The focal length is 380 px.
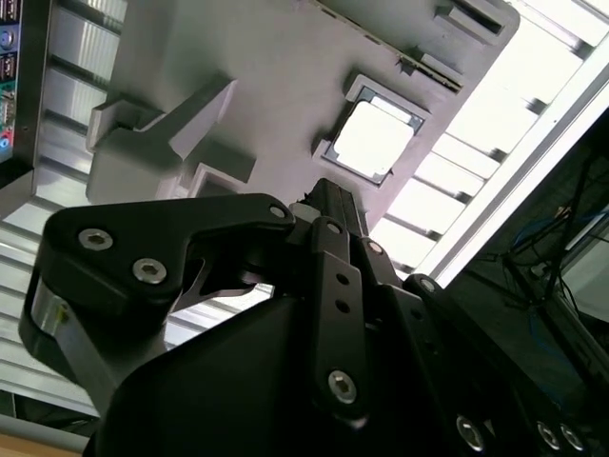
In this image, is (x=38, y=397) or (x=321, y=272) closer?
(x=321, y=272)

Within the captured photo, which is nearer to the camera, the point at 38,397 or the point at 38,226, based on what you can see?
the point at 38,226

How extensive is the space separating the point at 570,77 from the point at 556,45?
0.025m

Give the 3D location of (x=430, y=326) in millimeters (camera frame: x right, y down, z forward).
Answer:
(32, 25, 94)

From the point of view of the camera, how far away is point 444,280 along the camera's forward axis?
33.7 centimetres

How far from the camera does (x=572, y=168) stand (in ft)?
3.677

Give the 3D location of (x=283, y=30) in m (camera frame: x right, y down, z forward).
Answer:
(-0.013, -0.120, 0.232)

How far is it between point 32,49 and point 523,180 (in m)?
0.347

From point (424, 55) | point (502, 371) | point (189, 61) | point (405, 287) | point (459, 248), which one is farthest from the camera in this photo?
point (459, 248)

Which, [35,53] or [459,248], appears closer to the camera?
[35,53]

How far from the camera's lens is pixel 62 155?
28.8 cm

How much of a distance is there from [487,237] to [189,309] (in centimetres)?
28.1

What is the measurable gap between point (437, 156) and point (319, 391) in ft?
0.817

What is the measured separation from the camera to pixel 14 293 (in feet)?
1.194

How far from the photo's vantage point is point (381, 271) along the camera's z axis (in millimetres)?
118

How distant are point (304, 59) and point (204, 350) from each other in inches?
8.51

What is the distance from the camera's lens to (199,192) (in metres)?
0.257

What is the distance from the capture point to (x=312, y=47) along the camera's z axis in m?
0.236

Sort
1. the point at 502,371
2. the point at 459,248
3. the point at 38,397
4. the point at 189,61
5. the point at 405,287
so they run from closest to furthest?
the point at 502,371 → the point at 405,287 → the point at 189,61 → the point at 459,248 → the point at 38,397

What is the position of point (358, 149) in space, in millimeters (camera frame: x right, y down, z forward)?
(37, -51, 255)

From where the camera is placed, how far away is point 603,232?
1.096 metres

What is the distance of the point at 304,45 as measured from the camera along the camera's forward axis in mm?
236

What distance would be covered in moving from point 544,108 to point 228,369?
0.930 feet
